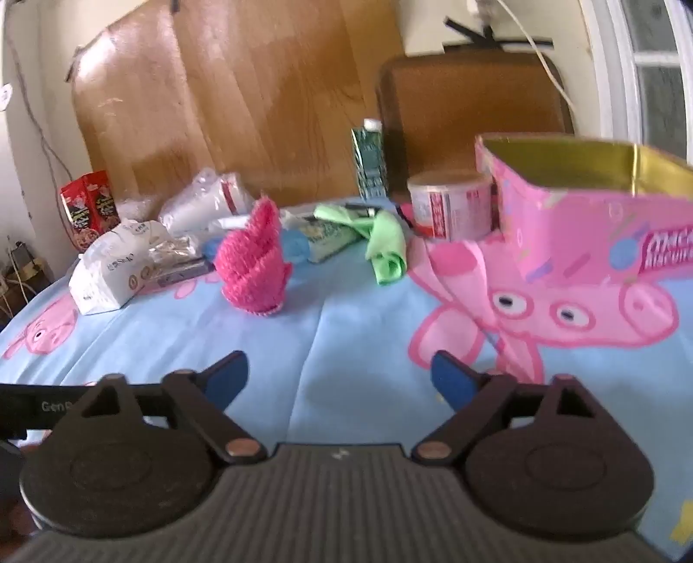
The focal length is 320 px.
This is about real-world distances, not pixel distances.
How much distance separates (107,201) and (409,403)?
65.7 cm

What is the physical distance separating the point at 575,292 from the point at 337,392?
16.4 cm

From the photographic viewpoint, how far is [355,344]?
0.193 metres

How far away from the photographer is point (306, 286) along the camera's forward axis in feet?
0.893

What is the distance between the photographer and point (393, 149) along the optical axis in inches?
19.90

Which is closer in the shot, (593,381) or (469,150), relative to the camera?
(593,381)

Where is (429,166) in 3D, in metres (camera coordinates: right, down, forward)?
(0.154, -0.183, 0.505)

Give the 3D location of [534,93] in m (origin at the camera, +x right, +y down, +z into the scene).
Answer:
(0.330, -0.305, 0.400)

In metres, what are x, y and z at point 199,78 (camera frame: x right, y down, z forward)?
(-0.267, -0.378, 0.489)

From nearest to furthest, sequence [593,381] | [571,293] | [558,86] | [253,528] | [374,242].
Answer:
[253,528] < [593,381] < [571,293] < [374,242] < [558,86]

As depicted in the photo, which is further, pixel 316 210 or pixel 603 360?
pixel 316 210

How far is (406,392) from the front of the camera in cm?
15.4

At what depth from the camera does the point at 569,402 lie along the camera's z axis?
65mm

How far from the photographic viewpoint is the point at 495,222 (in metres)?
0.264

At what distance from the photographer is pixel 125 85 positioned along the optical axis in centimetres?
49.9

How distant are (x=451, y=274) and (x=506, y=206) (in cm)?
6.9

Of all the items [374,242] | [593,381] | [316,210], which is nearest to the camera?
[593,381]

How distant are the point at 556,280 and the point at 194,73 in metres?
0.653

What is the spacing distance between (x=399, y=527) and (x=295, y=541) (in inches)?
0.61

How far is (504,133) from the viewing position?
0.447m

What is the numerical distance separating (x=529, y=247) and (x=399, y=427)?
0.133 metres

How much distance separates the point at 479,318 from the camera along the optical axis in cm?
17.8

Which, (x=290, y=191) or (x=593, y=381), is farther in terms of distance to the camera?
(x=290, y=191)
